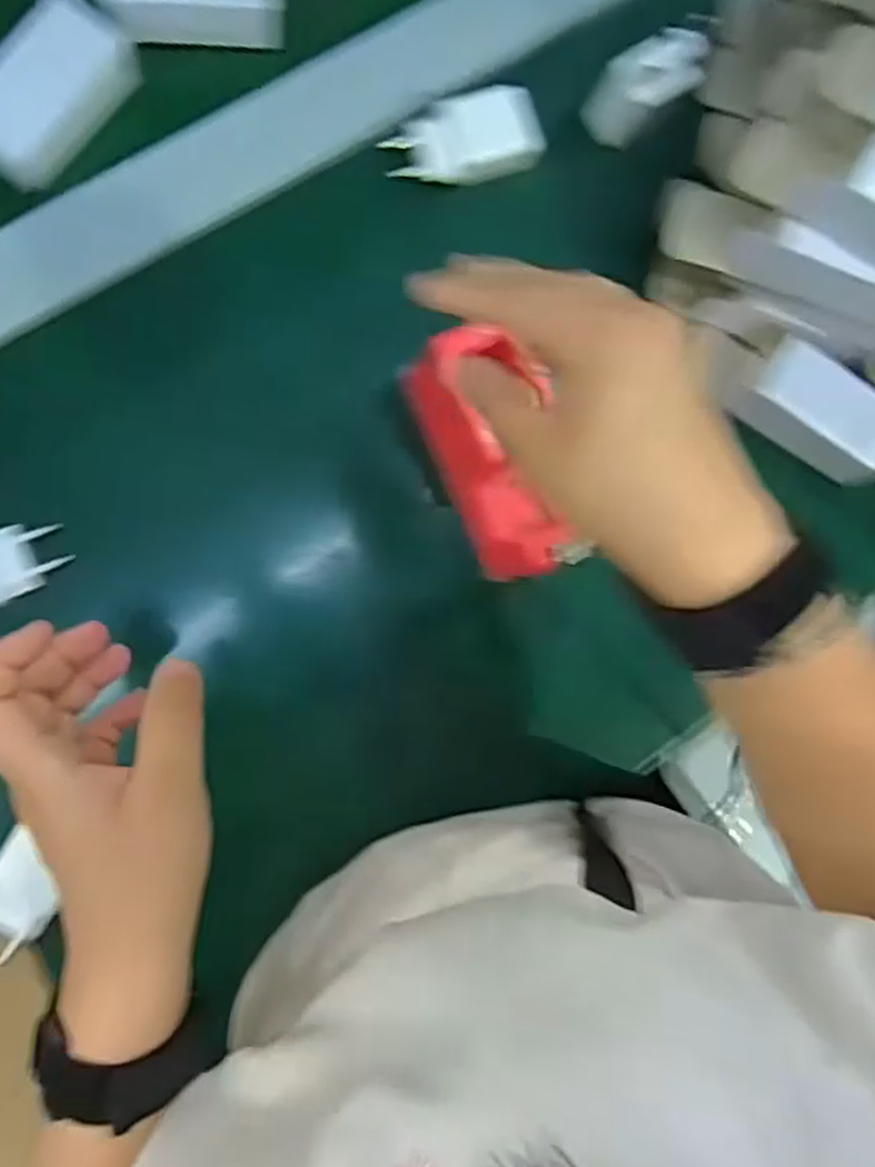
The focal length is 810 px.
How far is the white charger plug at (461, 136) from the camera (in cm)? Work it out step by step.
Endpoints: (388, 174), (542, 129)
Actual size ≈ 9.3 cm
Apparent size = √((542 − 388)² + (174 − 129)²) = 160 px
Depth = focal length × actual size ÷ apparent size = 810 × 9.3 ÷ 160 = 47.1 cm
